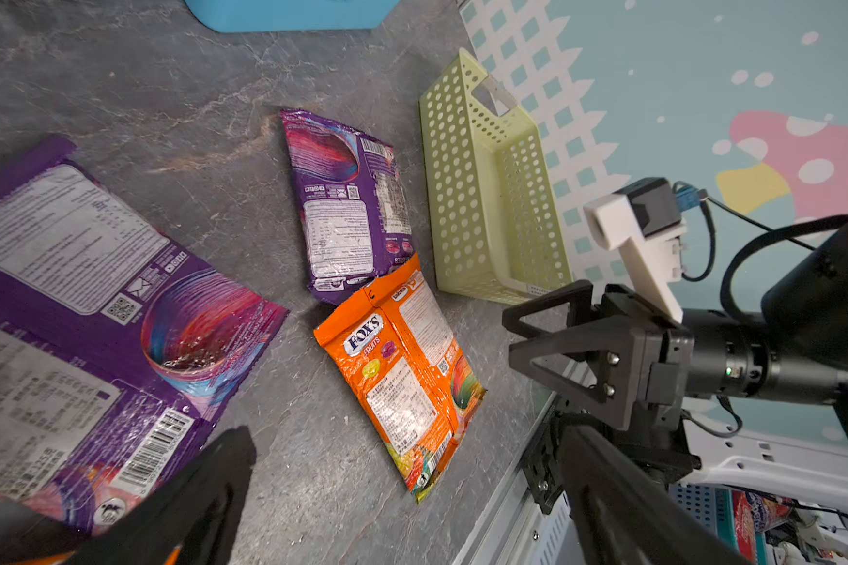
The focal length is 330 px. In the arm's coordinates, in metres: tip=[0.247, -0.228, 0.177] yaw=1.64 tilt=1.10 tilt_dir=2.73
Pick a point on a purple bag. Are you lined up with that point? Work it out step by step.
Purple bag: at (346, 176)
Going straight down, the gripper lands at: (229, 439)
Offset right in the picture ≈ 0.049 m
Offset up in the picture ≈ 0.202 m
Picture right, in the arm's axes = (cos(yaw), sin(yaw)) = (cos(1.64), sin(1.64)) = (-0.069, 0.998)
Picture up, in the arm's axes = (-sin(yaw), cos(yaw)) = (-0.998, -0.069)
Move = offset right × picture right + offset up × picture up = 0.049 × (-0.069, 0.998) + 0.202 × (-0.998, -0.069) = (-0.205, 0.035) m
New position = tip + move = (0.247, -0.228) + (-0.205, 0.035) = (0.042, -0.193) m
Length of the move = √((-0.205)² + 0.035²) = 0.208 m
Lined up (within 0.02 m)? 0.208 ≥ 0.02, so no
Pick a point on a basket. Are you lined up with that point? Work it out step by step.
Basket: at (472, 215)
Going straight down, the gripper lands at: (229, 439)
Offset right in the picture ≈ 0.184 m
Offset up in the picture ≈ 0.202 m
Picture right, in the arm's axes = (cos(yaw), sin(yaw)) = (cos(1.64), sin(1.64)) = (-0.069, 0.998)
Picture up, in the arm's axes = (-sin(yaw), cos(yaw)) = (-0.998, -0.069)
Move = offset right × picture right + offset up × picture up = 0.184 × (-0.069, 0.998) + 0.202 × (-0.998, -0.069) = (-0.214, 0.170) m
New position = tip + move = (0.247, -0.228) + (-0.214, 0.170) = (0.033, -0.058) m
Length of the move = √((-0.214)² + 0.170²) = 0.273 m
Lined up (within 0.02 m)? 0.273 ≥ 0.02, so no
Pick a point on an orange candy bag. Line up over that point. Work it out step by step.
Orange candy bag: at (385, 336)
Going straight down, the gripper lands at: (229, 439)
Offset right in the picture ≈ 0.108 m
Offset up in the picture ≈ 0.076 m
Picture right, in the arm's axes = (cos(yaw), sin(yaw)) = (cos(1.64), sin(1.64)) = (-0.069, 0.998)
Picture up, in the arm's axes = (-sin(yaw), cos(yaw)) = (-0.998, -0.069)
Move = offset right × picture right + offset up × picture up = 0.108 × (-0.069, 0.998) + 0.076 × (-0.998, -0.069) = (-0.083, 0.103) m
New position = tip + move = (0.247, -0.228) + (-0.083, 0.103) = (0.164, -0.125) m
Length of the move = √((-0.083)² + 0.103²) = 0.132 m
Lined up before the move (within 0.02 m)? 0.132 ≥ 0.02, so no
